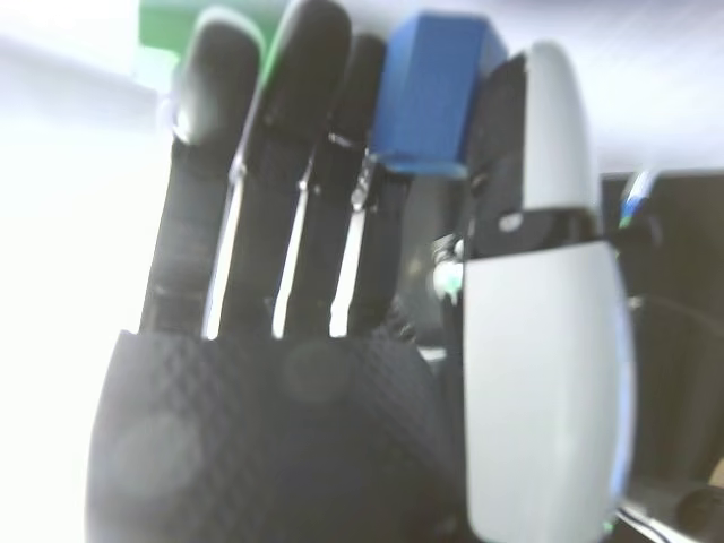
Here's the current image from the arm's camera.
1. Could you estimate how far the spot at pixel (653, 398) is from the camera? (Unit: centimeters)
103.4 cm
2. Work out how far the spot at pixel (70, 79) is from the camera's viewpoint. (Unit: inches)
15.0 in
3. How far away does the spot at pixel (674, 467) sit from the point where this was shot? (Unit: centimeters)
107.1 cm
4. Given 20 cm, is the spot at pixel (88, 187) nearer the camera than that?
No
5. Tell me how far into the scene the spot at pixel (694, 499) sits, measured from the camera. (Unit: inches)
19.2 in
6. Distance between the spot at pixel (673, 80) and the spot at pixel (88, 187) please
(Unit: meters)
0.547 m
